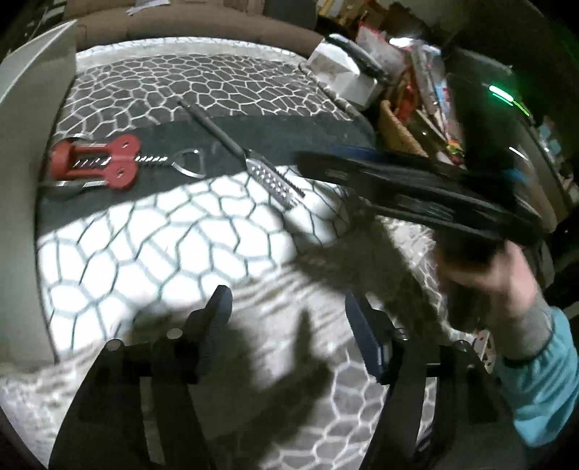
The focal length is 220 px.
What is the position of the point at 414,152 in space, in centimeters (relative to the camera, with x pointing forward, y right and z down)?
(29.4, 19.9, -12.6)

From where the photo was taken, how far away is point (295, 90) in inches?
13.88

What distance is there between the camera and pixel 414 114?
0.330 metres

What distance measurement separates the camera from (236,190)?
0.643 feet

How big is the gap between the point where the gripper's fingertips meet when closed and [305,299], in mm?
49

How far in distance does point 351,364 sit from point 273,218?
0.147m

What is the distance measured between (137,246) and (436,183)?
0.640ft

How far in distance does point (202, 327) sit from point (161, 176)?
146 mm

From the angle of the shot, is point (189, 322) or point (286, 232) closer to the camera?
point (189, 322)

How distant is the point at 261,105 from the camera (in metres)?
0.285

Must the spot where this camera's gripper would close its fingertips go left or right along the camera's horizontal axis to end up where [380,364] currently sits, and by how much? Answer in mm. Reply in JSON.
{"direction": "right", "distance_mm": 34}

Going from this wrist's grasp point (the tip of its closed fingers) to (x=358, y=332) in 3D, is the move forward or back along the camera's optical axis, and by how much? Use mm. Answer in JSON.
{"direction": "back", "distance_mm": 37}

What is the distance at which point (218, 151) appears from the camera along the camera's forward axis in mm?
209

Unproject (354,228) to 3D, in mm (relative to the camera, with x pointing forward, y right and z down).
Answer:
(238, 74, -5)

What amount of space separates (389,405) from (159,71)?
1.404ft

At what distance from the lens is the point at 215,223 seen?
171mm

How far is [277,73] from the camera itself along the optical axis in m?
0.373

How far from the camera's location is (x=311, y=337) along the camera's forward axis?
6.27 inches

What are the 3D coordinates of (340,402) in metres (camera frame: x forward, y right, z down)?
(0.139, 0.043, 0.138)

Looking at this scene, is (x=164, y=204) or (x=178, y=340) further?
(x=164, y=204)

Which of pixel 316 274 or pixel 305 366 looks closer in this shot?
pixel 305 366

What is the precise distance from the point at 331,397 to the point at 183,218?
184 mm

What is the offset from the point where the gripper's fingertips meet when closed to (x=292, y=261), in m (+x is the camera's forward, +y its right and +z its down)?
(0.054, 0.004, -0.011)

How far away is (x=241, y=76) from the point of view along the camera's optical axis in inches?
12.28

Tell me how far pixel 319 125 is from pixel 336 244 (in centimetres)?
20.5

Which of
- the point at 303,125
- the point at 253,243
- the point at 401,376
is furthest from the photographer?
the point at 303,125

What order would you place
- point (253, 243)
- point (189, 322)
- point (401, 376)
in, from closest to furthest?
point (401, 376) < point (189, 322) < point (253, 243)
